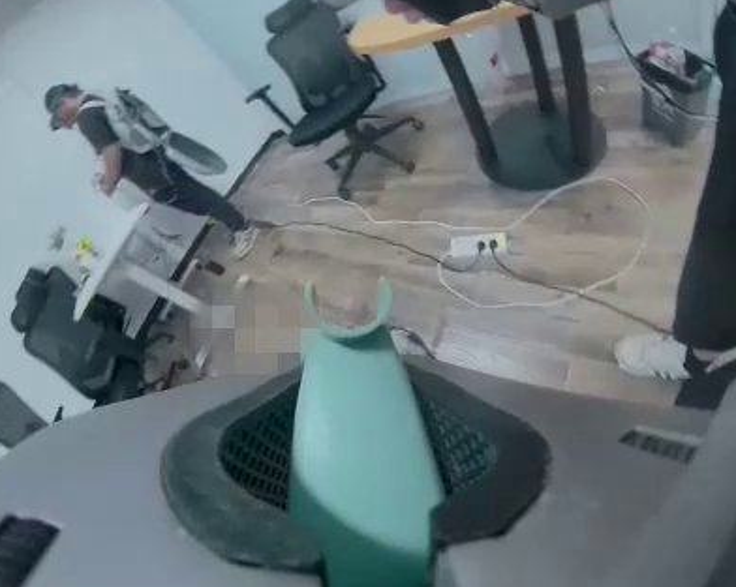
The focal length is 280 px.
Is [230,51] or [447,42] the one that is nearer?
[447,42]

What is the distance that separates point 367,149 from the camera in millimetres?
1386

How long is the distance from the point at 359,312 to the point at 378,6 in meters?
1.627

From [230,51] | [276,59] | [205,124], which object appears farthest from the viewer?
[205,124]

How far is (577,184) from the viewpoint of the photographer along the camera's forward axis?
0.866 metres

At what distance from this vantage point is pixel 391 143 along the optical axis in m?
1.536

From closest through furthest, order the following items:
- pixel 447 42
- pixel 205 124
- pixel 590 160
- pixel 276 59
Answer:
pixel 447 42, pixel 590 160, pixel 276 59, pixel 205 124

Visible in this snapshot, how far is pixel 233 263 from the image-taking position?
1.849 m

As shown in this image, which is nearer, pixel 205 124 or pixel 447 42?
pixel 447 42

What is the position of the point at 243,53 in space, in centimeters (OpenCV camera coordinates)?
(-103.8, -193.1, 164.3)

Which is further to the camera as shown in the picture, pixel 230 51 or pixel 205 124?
pixel 205 124

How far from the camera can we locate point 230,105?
2.050 meters

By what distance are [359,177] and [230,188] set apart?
1566mm

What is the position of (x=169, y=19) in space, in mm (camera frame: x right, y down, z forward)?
(-1704, -2215, 1326)

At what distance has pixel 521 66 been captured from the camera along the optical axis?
117.0 centimetres

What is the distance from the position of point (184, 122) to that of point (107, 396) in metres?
2.145

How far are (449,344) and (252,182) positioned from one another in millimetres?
2283

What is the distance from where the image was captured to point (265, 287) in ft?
5.059

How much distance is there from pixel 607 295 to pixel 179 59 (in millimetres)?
3146

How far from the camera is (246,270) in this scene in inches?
67.57

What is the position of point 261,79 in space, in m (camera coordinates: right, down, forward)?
(-0.932, -1.828, 1.890)

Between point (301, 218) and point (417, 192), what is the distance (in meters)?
0.768

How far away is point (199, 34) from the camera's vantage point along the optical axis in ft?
4.981
